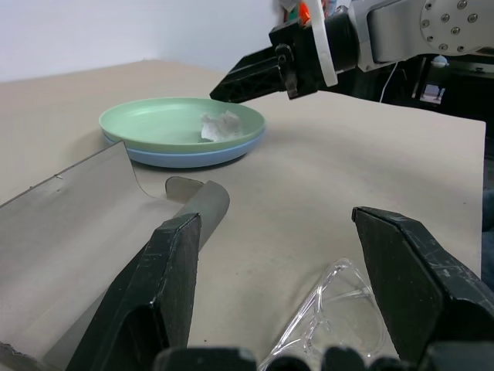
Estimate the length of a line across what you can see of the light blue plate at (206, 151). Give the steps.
True span: about 12.2 cm
Endpoints: (137, 161), (255, 145)
Span in pixels = sqrt((255 - 137)^2 + (161 - 145)^2) = 119 px
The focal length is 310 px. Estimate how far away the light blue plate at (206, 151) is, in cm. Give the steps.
Distance from the camera = focal length * true span / span in pixels = 310 * 12.2 / 119 = 31.8 cm
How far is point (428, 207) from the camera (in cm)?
27.1
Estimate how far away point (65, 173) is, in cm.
19.8
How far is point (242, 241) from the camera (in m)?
0.219
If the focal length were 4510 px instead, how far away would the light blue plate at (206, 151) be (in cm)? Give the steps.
Distance from the camera = focal length * true span / span in pixels = 4510 * 12.2 / 119 = 462.4 cm
